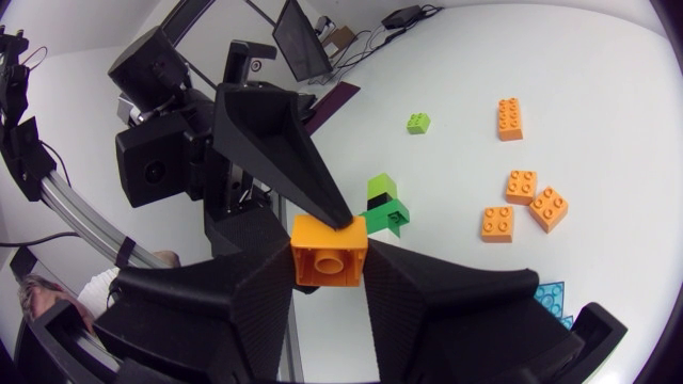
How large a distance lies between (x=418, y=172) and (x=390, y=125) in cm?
16.9

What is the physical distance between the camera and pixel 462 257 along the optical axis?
0.22 metres

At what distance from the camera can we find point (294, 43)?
1078 mm

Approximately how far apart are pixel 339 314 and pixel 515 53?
53.5cm

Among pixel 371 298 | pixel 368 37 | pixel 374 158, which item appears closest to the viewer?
pixel 371 298

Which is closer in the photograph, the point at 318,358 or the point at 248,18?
the point at 318,358

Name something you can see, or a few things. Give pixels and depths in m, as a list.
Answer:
- orange duplo brick (328,256): 0.097 m

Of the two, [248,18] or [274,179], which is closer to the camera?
[274,179]

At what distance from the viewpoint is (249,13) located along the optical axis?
2.02m

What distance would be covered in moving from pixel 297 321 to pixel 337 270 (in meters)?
0.28

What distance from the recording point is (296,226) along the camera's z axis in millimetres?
103

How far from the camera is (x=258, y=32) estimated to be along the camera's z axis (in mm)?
2175

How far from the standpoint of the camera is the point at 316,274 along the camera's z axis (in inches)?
4.42

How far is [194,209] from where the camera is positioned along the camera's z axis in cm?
142.5

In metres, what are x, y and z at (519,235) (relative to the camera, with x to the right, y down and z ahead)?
(0.184, 0.055, 0.182)

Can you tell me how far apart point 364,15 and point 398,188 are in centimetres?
160.7

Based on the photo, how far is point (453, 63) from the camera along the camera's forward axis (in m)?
0.45

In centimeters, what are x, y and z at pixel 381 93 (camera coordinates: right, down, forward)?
(12.9, -22.6, 60.0)
